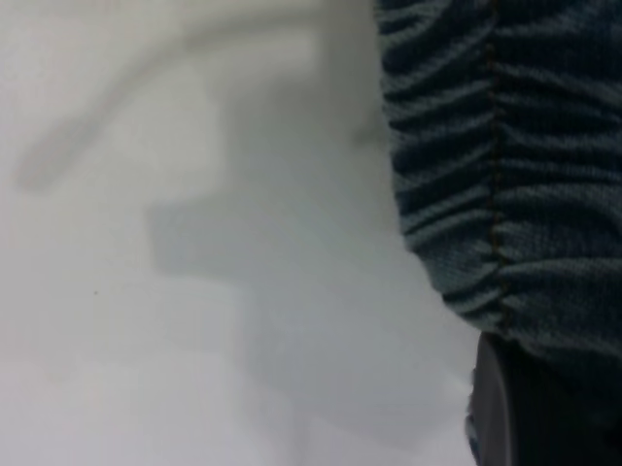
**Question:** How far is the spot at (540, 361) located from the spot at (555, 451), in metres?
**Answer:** Somewhere around 0.03 m.

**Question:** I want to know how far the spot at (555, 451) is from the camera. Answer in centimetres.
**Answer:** It's 9 cm away.

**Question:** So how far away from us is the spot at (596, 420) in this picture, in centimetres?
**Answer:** Its depth is about 10 cm.

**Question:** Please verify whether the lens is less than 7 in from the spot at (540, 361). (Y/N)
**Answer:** Y

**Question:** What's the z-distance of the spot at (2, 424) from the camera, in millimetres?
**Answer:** 278 mm, roughly.

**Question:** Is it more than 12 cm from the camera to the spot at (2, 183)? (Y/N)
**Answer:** Y

